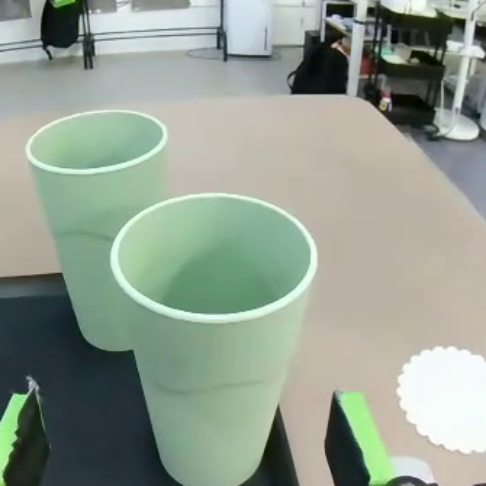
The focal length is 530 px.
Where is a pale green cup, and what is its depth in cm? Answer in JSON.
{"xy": [215, 269], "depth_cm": 27.1}
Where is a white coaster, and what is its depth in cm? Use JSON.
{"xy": [456, 399], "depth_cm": 33.5}
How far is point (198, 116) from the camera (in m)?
0.722
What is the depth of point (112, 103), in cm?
305.9
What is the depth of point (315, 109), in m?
0.737
